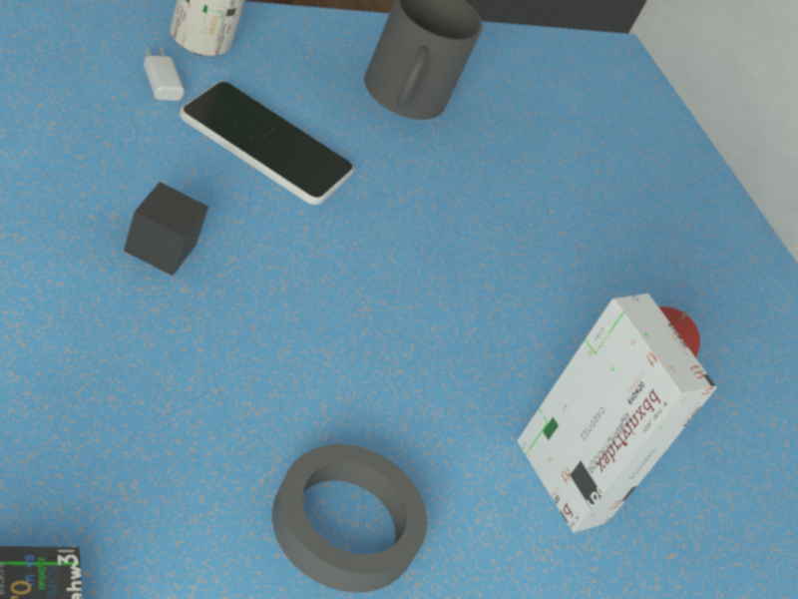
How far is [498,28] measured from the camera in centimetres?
143.6

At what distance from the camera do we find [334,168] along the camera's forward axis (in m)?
1.15

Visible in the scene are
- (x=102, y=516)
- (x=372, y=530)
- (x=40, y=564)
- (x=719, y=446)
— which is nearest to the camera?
(x=40, y=564)

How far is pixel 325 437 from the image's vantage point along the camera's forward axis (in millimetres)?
944

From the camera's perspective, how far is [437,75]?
122.4 cm

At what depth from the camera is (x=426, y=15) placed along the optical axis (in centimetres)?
127.3

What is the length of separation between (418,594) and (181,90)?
51.8cm

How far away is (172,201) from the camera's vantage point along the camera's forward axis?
99.6 centimetres

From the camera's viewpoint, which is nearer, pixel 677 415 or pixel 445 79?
pixel 677 415

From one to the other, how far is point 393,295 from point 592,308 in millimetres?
197

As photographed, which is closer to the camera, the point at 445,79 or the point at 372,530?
the point at 372,530

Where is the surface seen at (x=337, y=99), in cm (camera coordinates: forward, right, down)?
(123.9, -6.0, -19.5)

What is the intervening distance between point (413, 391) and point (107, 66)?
1.388 feet

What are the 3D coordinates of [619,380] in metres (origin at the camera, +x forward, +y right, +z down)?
(0.898, 0.157, 0.058)

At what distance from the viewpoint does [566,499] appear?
0.96 meters

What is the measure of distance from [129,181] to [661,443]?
48.5 cm

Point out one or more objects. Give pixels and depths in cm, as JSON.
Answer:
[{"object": "box", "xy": [614, 411], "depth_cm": 90.6}, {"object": "mug", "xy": [421, 57], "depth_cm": 118.4}]

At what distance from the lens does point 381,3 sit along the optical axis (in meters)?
1.82
